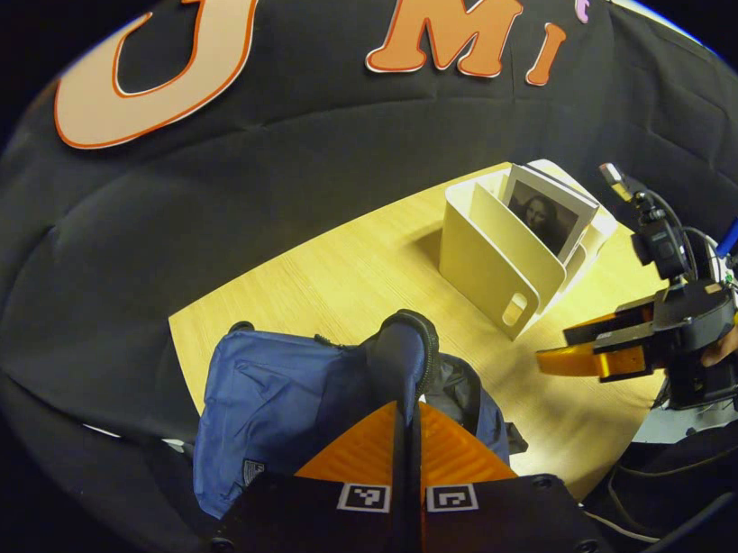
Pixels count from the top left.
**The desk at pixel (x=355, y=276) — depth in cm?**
60.4

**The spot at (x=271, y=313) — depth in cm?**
55.1

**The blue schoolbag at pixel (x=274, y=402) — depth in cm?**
33.3

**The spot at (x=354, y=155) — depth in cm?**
53.9

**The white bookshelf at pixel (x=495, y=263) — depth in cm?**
42.9

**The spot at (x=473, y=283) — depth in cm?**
51.2

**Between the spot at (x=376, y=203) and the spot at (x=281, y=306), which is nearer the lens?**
spot at (x=281, y=306)

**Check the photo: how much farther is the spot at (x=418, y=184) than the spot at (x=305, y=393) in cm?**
39.0

